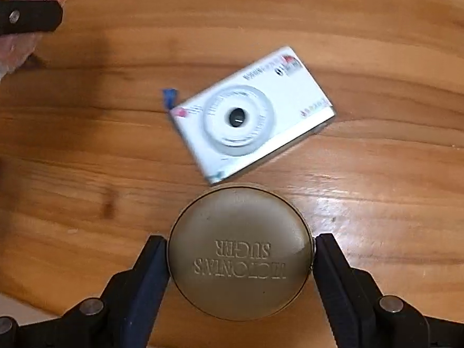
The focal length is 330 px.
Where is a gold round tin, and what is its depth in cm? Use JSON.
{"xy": [241, 248], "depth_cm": 10.5}
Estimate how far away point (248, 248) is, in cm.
10.5
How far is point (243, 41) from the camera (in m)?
0.225
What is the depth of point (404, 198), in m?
0.188
